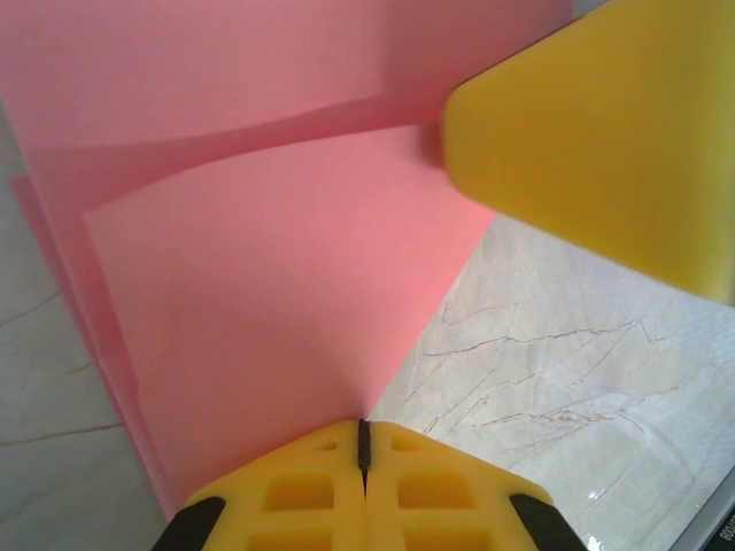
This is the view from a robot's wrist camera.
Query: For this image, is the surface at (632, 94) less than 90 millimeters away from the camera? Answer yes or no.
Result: Yes.
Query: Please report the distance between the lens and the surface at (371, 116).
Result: 3.0 inches.
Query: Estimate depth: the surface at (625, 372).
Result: 6.4 inches.
